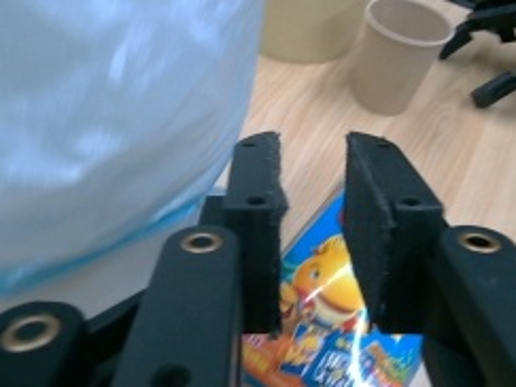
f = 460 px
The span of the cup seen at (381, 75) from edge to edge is 62 mm.
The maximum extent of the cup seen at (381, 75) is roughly 100 mm.
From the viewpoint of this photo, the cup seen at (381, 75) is 388 mm away.
